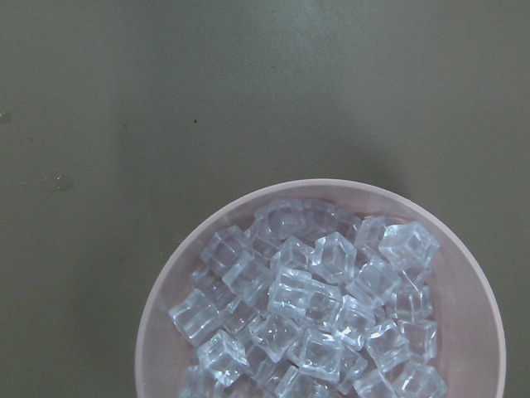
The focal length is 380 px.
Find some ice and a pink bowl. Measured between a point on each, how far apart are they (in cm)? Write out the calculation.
Ice: pixel (195, 317), depth: about 23.8 cm
Pink bowl: pixel (469, 361), depth: about 23.0 cm
Difference across the image: about 16.8 cm
Depth difference = 23.8 - 23.0 = 0.8 cm
Distance = sqrt(difference across the image^2 + depth difference^2) = sqrt(16.8^2 + 0.8^2) = 16.8 cm
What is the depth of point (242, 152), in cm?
30.1
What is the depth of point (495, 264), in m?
0.31
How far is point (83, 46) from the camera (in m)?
0.30
